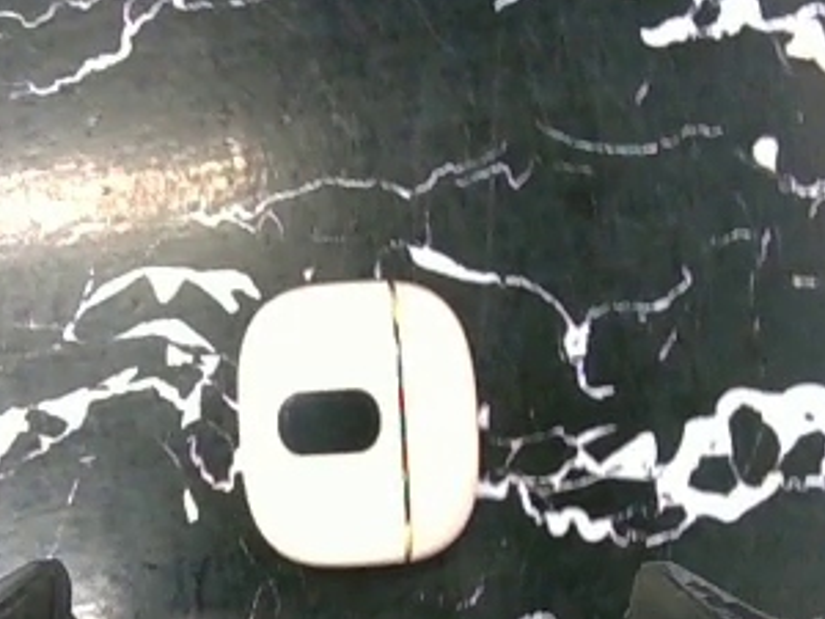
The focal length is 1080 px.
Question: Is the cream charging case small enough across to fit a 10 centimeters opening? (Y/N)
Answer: Y

